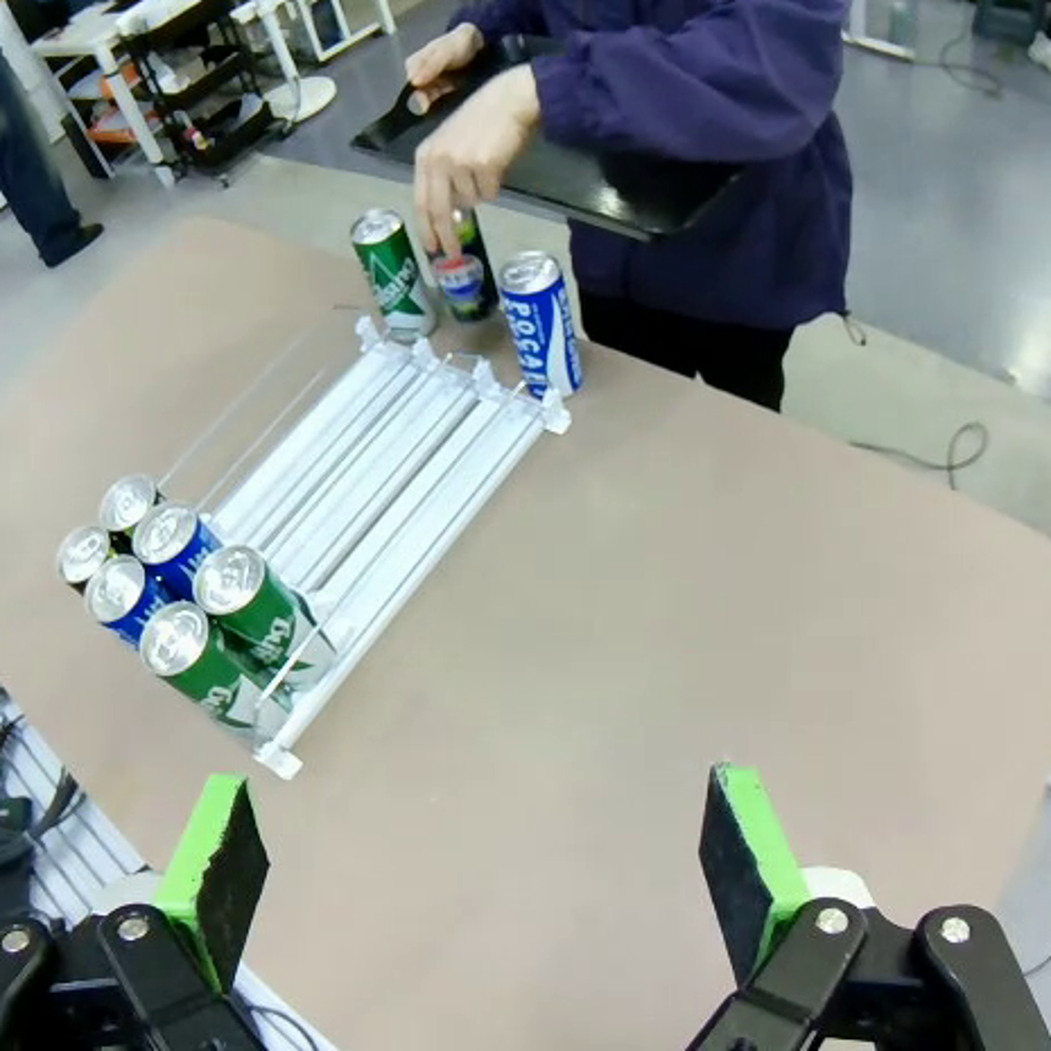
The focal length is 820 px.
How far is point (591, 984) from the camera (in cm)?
46.2
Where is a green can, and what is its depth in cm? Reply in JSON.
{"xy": [380, 238], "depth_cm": 70.0}
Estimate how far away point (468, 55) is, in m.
0.774
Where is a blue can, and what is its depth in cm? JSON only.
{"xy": [532, 281], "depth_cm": 62.1}
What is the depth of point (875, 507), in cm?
59.6
